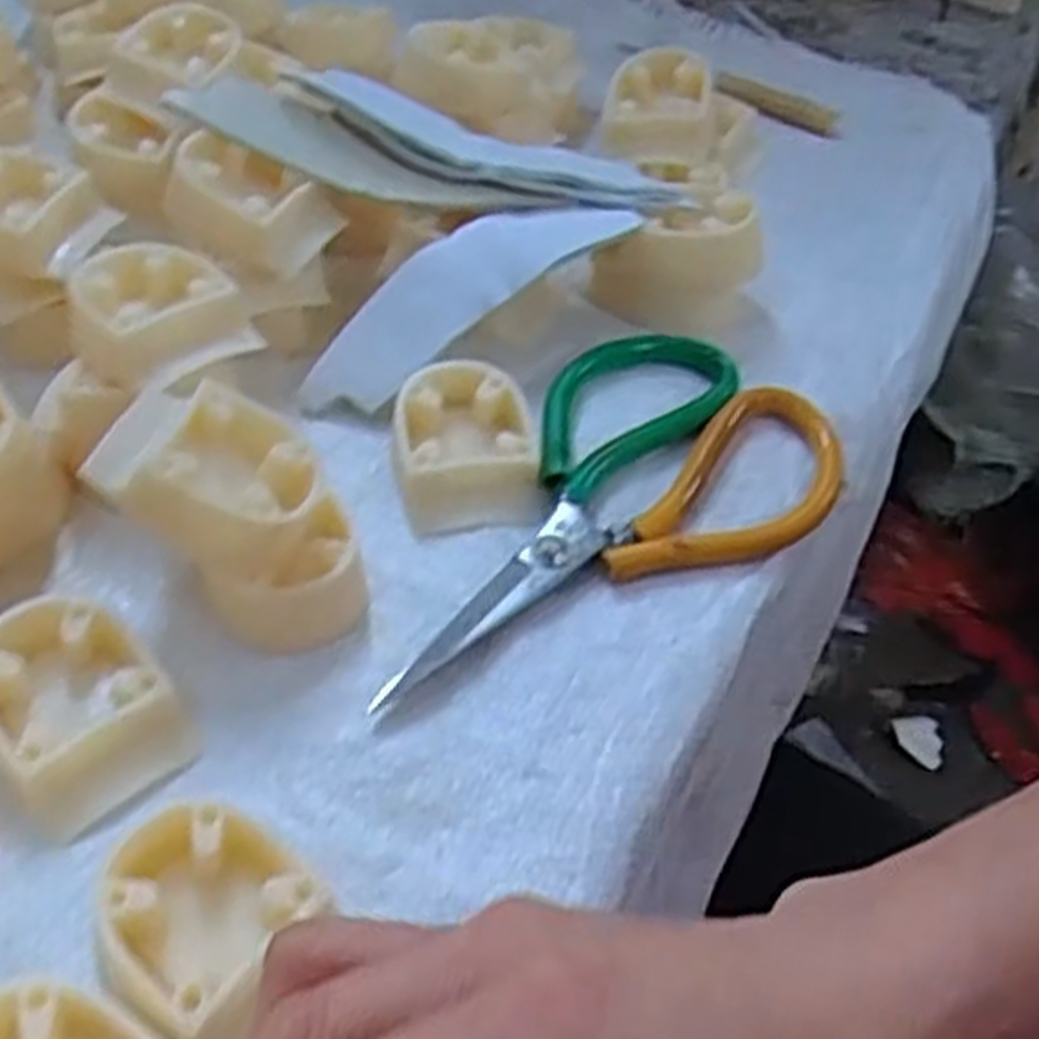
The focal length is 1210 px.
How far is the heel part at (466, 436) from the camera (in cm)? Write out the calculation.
Endpoints: (467, 359), (467, 529)
Physical span ≈ 5.7 cm
Span in pixels = 529 - 359 = 170 px
Distance = focal length · physical span / span in pixels = 1210 · 5.7 / 170 = 40.6 cm
